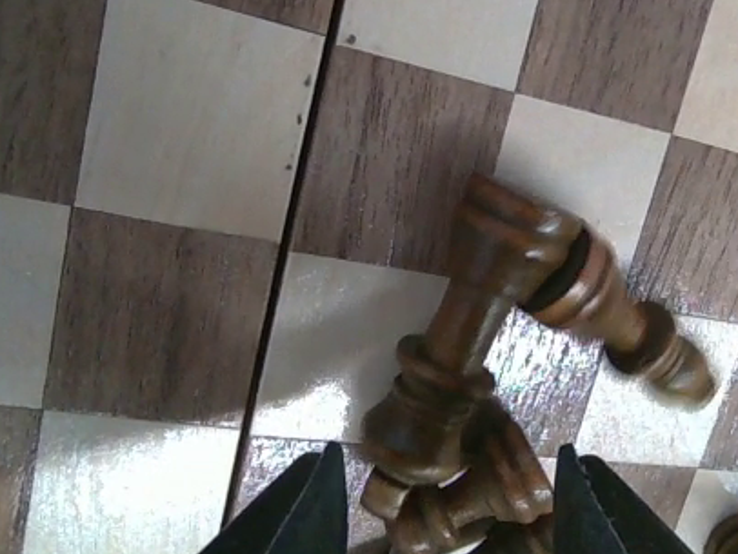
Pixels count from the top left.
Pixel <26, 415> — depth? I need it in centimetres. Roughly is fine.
11 centimetres

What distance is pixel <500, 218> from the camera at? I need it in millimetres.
100 millimetres

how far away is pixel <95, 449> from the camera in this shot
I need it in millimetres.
112 millimetres

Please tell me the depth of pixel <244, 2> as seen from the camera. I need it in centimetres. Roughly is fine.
10 centimetres

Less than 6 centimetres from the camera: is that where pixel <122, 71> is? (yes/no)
no

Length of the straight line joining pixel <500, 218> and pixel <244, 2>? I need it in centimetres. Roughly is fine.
5 centimetres

